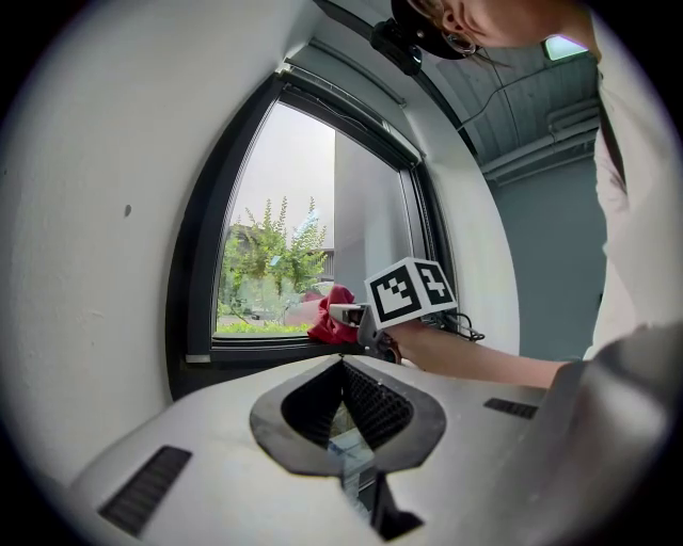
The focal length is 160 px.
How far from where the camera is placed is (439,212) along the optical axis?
608mm

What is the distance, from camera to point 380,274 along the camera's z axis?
186 mm

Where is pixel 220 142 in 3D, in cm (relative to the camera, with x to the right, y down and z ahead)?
(-18.7, -20.7, 17.6)

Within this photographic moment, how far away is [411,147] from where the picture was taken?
2.071ft

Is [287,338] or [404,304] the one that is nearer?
[404,304]

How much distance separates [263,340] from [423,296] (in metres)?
0.232

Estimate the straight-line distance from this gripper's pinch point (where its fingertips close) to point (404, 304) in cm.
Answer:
8.0

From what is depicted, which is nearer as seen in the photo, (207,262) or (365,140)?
(207,262)

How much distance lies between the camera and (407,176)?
0.691 metres

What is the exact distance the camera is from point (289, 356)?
0.721 feet

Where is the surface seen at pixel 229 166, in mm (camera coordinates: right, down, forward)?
(-180, -177, 207)

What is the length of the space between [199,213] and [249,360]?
213mm

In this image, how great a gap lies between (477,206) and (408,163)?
1.258 ft

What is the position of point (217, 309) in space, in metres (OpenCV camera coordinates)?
(-0.214, 0.063, 0.240)

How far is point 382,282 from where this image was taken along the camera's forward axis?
7.17 inches

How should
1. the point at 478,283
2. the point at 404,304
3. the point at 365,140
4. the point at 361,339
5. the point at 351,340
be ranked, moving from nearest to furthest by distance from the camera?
1. the point at 404,304
2. the point at 361,339
3. the point at 351,340
4. the point at 478,283
5. the point at 365,140

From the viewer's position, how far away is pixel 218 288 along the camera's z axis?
24.8cm

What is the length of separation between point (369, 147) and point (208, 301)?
0.804 meters

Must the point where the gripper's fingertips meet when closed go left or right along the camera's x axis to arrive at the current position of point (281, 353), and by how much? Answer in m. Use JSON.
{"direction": "left", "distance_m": 0.093}

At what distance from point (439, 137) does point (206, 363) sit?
1173 millimetres

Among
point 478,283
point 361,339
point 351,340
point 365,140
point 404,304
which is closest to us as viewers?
point 404,304

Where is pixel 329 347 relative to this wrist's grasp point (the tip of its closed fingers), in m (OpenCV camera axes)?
(-0.025, 0.073, 0.153)

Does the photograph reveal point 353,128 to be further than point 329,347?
Yes

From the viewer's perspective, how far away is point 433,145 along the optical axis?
0.636 metres

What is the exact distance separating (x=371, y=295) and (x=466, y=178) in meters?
0.744

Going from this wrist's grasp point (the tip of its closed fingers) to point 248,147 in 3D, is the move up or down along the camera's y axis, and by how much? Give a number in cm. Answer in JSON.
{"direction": "up", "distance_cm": 28.9}

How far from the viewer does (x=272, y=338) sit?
0.243m
